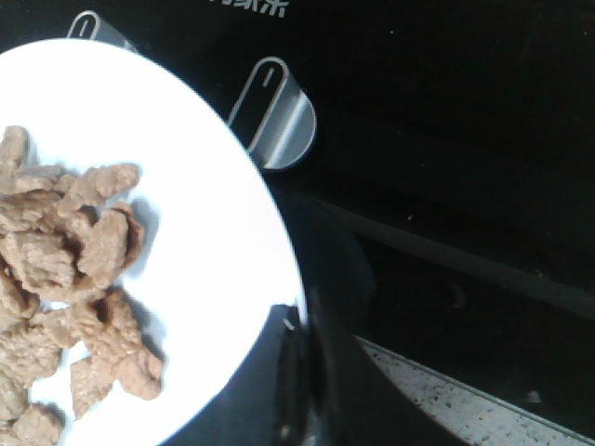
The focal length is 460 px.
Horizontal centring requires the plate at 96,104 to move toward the right.
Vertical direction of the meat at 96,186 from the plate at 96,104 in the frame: down
